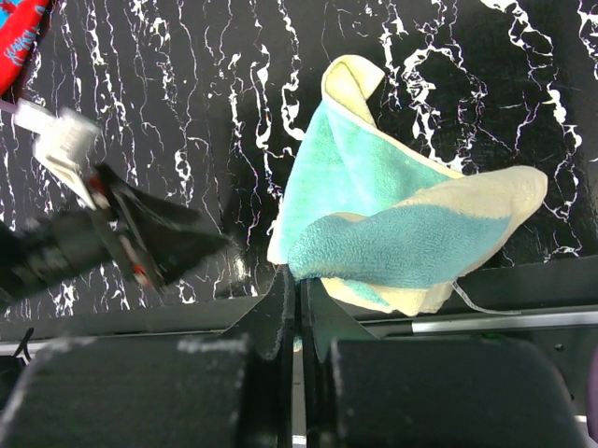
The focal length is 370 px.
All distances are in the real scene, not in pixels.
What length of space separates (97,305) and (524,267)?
1.900 ft

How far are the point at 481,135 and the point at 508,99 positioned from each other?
0.120 feet

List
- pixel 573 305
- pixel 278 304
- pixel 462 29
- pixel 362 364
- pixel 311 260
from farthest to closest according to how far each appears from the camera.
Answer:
pixel 462 29 → pixel 573 305 → pixel 311 260 → pixel 278 304 → pixel 362 364

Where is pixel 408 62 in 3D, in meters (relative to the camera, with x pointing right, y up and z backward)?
(0.103, 0.162, -0.353)

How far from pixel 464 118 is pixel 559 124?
7.4cm

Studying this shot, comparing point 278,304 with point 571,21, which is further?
point 571,21

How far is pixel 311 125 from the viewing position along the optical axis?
0.381m

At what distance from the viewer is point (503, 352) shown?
33mm

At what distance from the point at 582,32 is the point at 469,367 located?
37.7cm

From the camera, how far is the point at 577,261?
29.8 centimetres

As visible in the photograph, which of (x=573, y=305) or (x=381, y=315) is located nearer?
(x=573, y=305)

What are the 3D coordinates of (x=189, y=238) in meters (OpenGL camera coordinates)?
(-0.108, -0.010, -0.348)

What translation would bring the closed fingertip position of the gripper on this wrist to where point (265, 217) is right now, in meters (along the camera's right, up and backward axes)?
(-0.041, 0.031, -0.279)

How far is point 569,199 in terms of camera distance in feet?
0.981

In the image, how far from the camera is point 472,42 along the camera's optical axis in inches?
12.93

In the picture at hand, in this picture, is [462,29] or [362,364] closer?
[362,364]

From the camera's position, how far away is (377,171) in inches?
13.61

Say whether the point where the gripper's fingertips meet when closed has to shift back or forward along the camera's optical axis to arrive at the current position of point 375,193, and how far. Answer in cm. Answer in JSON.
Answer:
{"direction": "forward", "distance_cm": 19.9}

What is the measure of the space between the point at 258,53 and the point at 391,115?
0.593ft

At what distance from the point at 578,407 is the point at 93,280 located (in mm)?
619

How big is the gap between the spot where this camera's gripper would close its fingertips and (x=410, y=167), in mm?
233

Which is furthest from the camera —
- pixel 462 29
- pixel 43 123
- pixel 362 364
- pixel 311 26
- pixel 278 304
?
pixel 311 26

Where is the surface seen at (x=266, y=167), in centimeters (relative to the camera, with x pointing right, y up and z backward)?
(-4.2, 7.0, -42.6)

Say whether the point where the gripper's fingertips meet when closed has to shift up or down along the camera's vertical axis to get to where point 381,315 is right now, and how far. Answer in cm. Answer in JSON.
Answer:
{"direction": "down", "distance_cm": 6.9}

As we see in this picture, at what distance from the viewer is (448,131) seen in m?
0.339

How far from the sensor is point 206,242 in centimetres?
36.3

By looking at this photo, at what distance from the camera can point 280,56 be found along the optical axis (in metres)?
0.416
